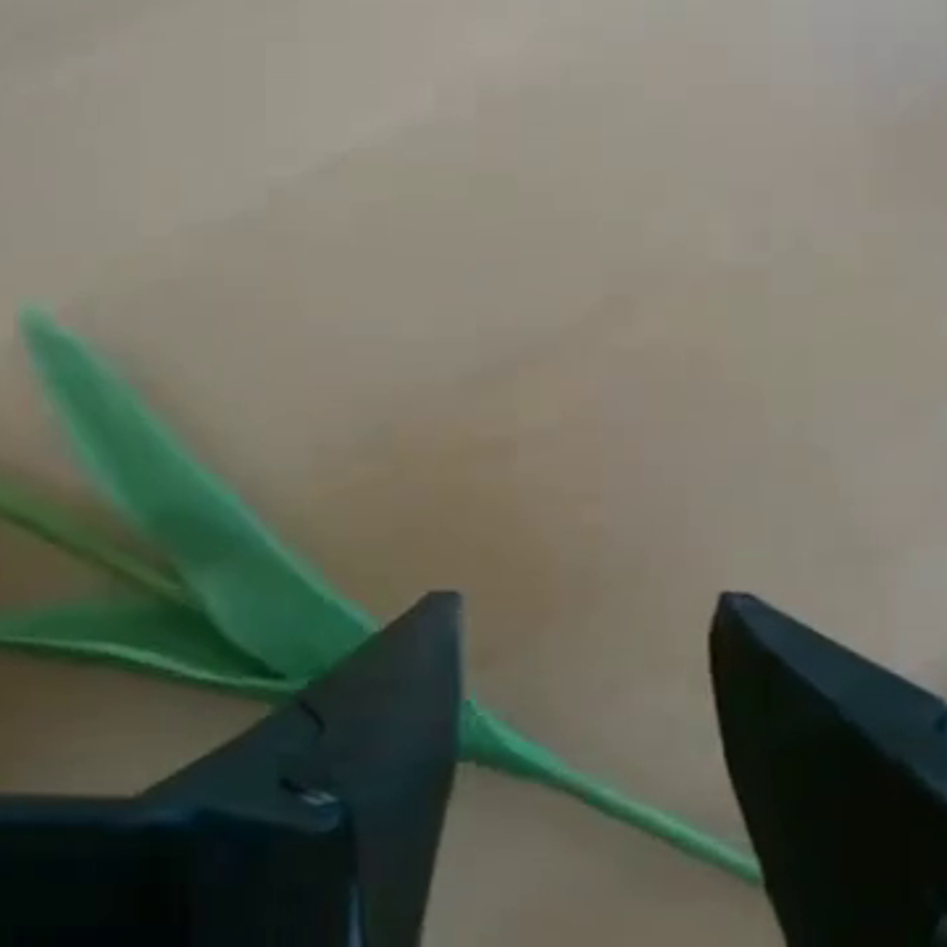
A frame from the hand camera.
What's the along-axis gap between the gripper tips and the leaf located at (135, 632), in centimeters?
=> 5.6
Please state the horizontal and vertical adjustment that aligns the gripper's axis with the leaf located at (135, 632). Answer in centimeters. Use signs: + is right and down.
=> -8.1, 3.2
